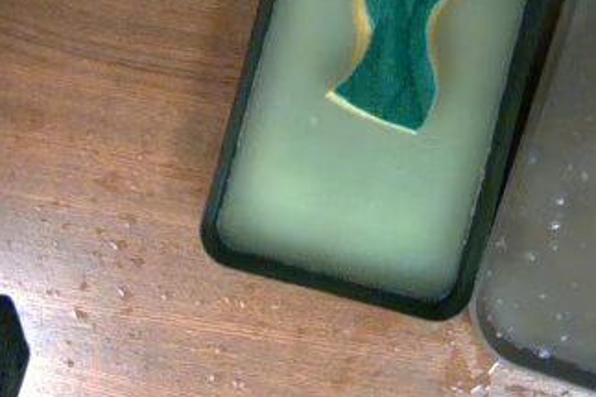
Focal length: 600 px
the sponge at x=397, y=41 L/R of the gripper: right
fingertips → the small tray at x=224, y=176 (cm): 34.4
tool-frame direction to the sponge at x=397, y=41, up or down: down
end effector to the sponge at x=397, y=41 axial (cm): 32.6
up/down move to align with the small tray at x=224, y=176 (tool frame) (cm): down 15.8
